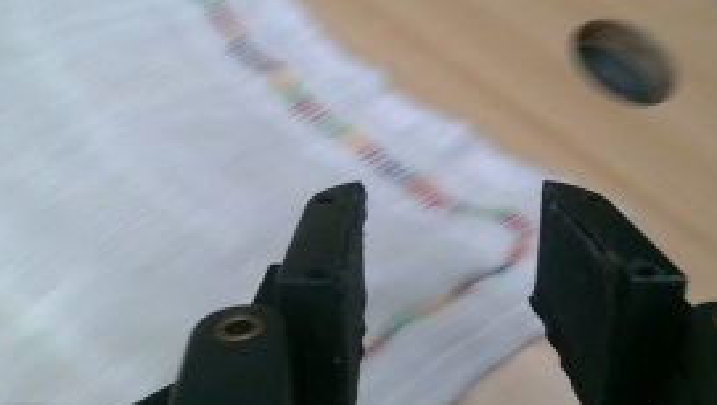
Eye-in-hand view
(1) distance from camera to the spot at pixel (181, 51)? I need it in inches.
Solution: It's about 8.2 inches away.
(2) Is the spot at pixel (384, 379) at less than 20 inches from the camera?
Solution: Yes.
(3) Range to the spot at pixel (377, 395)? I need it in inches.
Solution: It's 6.4 inches away.
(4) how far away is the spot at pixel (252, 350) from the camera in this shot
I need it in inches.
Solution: It's roughly 2.5 inches from the lens.
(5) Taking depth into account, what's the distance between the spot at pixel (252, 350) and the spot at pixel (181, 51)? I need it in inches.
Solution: My estimate is 6.6 inches.
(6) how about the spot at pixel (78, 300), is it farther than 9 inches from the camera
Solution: No.
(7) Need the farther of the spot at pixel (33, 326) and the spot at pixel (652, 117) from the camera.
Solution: The spot at pixel (652, 117) is further away.
